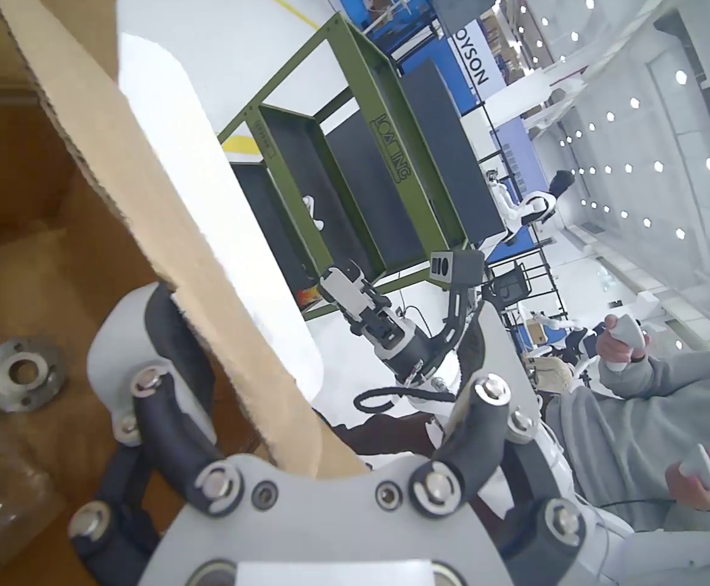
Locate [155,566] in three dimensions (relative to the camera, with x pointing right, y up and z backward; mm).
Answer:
(-35, -48, -45)

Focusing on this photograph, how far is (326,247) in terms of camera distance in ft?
2.822

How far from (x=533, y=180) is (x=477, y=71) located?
6.063 feet

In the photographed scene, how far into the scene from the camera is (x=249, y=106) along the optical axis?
2.610 ft

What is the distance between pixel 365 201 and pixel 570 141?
20.999 ft

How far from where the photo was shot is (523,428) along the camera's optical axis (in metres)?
0.080

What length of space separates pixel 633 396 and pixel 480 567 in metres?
0.927

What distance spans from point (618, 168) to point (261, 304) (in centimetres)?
711.2

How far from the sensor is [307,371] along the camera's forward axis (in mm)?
462

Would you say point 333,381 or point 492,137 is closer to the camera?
point 333,381

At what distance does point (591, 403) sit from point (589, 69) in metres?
6.414

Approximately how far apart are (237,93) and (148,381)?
1.855 m

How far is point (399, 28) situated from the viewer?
3.748 meters

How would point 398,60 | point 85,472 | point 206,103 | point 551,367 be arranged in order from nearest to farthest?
point 85,472, point 206,103, point 551,367, point 398,60

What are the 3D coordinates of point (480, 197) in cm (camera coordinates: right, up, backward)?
(47.5, 36.2, -113.2)

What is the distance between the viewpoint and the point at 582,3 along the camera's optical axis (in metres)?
3.830

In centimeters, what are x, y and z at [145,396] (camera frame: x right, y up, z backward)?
(-5.1, -2.5, -6.6)

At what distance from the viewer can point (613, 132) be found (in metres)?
4.935

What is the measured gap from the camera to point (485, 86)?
430.3 centimetres

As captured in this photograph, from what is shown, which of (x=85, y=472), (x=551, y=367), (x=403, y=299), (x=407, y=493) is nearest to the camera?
(x=407, y=493)

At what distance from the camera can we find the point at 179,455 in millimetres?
60

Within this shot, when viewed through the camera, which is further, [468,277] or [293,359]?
[293,359]

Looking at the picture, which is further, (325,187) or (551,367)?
(551,367)
